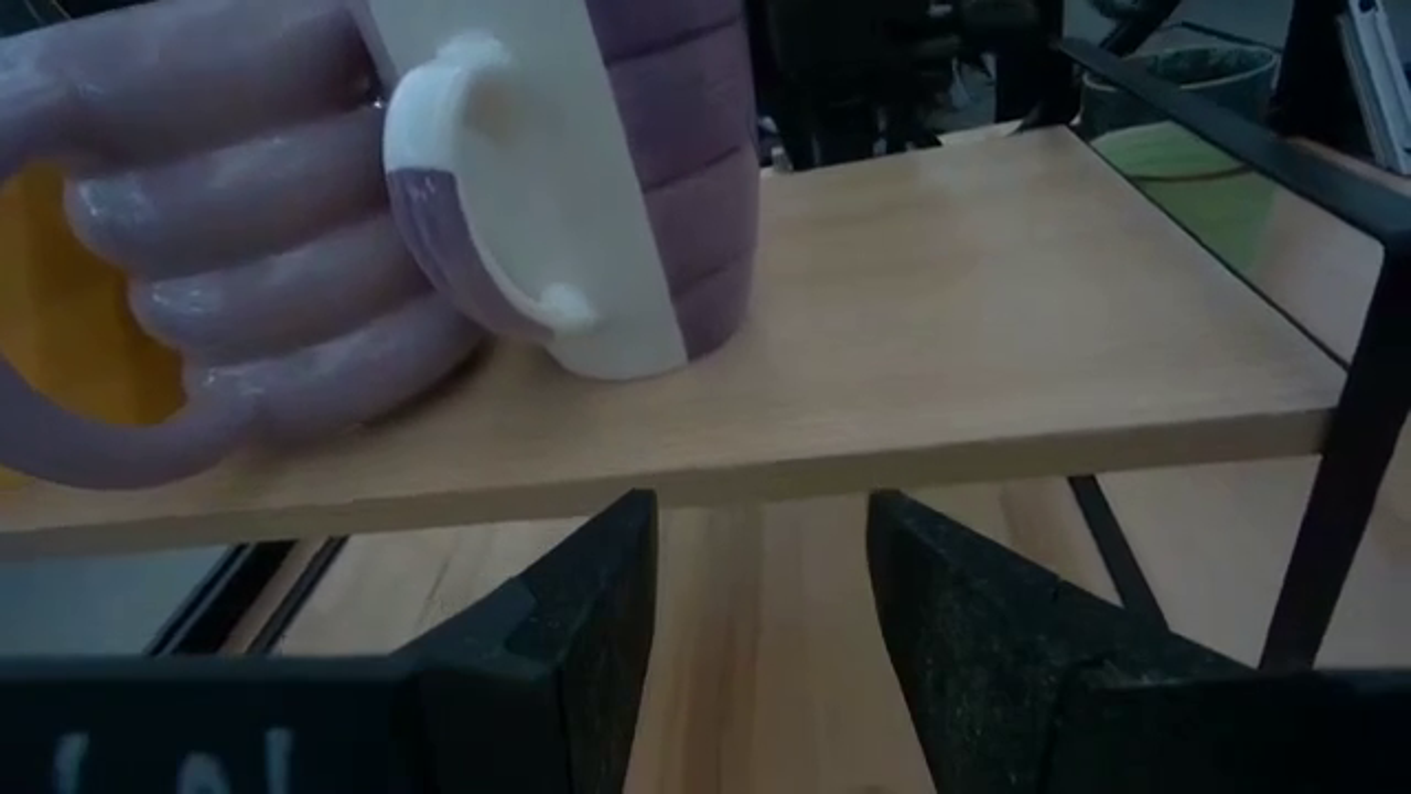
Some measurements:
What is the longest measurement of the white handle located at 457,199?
5.2 centimetres
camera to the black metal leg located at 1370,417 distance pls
12.8 centimetres
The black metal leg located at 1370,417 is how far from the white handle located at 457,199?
16.7 centimetres
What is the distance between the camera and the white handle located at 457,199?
12.1 centimetres
